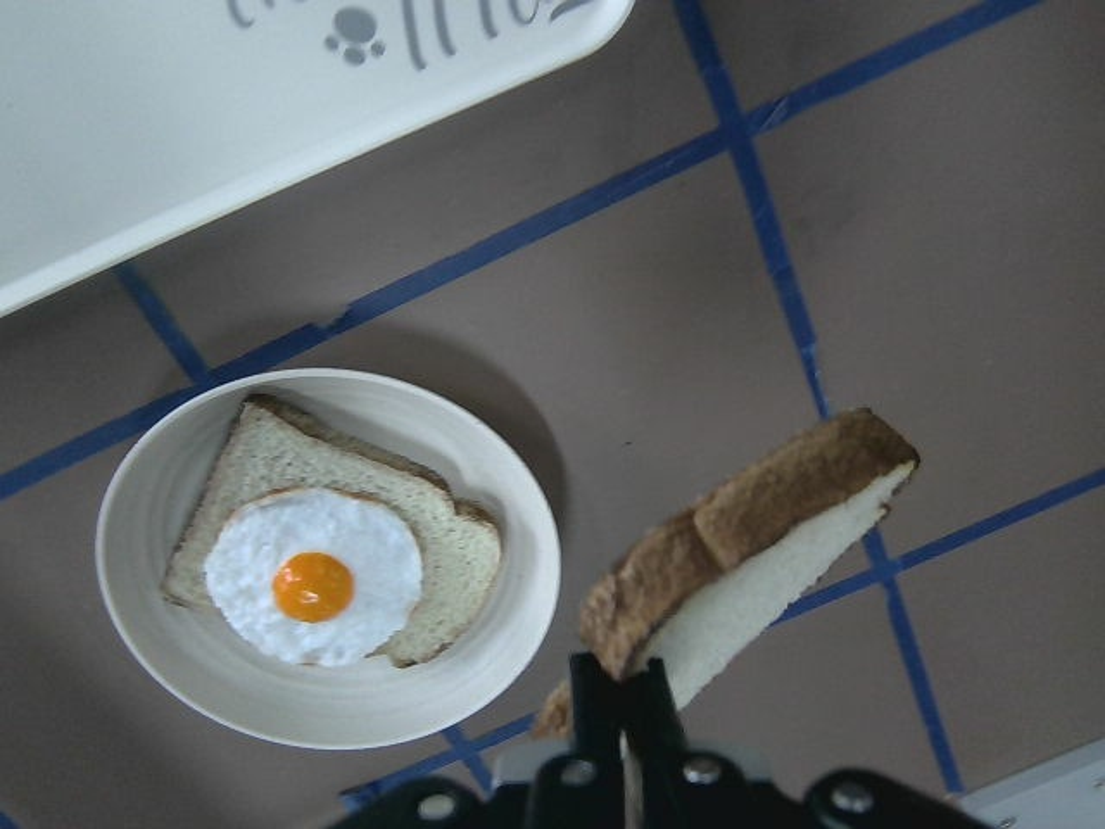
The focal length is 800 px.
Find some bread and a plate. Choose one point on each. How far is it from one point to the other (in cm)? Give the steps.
Bread: pixel (760, 553), depth ≈ 14.6 cm
Plate: pixel (486, 655), depth ≈ 39.5 cm
Gap across the image ≈ 11.7 cm
Depth gap = 39.5 − 14.6 = 24.9 cm
Straight-line distance = √(gap across the image² + depth gap²) = √(11.7² + 24.9²) = 27.5 cm
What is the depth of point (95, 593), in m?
0.375
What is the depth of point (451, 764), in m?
0.442
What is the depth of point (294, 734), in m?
0.386
